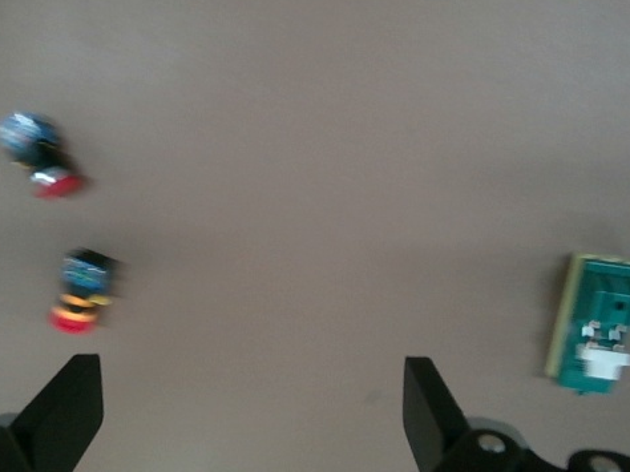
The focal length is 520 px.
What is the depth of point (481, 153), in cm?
45.8
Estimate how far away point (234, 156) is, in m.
0.476
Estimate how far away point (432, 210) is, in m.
0.470
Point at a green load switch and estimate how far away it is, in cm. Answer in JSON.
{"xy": [604, 301], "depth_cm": 42.3}
